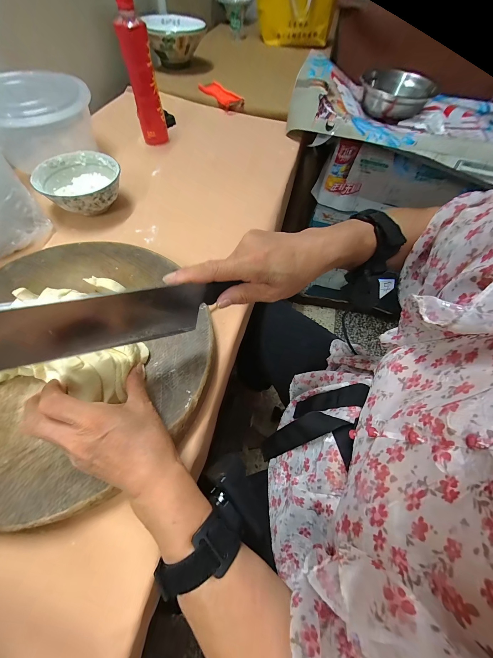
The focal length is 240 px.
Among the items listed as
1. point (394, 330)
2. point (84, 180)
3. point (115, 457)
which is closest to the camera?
point (115, 457)

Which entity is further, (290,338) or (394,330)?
(290,338)

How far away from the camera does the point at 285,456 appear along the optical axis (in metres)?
0.361

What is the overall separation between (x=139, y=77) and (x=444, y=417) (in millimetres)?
798

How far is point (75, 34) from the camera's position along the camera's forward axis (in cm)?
72.8

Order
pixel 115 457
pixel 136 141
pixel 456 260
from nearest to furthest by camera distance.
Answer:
pixel 115 457 → pixel 456 260 → pixel 136 141

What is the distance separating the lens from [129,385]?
25.1 centimetres

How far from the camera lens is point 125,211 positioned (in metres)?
0.494

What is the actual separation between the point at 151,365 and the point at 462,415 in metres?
0.292

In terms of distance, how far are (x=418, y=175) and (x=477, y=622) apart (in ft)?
2.956

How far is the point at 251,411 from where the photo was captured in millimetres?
978

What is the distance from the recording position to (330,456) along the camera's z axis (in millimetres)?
282

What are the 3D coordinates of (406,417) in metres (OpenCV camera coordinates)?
(0.130, 0.072, 0.198)

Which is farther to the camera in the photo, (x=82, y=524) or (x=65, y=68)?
(x=65, y=68)

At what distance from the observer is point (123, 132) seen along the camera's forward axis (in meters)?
0.624

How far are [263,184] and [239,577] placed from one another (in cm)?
64.8

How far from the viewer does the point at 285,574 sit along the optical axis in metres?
0.305

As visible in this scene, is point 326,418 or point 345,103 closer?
point 326,418

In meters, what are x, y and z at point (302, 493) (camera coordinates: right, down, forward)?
(0.066, 0.192, 0.283)

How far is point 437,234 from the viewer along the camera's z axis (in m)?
0.263

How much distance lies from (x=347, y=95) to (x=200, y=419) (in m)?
0.900

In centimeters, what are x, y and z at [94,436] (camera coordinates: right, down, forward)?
(-12.2, 8.7, 19.6)

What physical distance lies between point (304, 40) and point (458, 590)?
159.5 cm
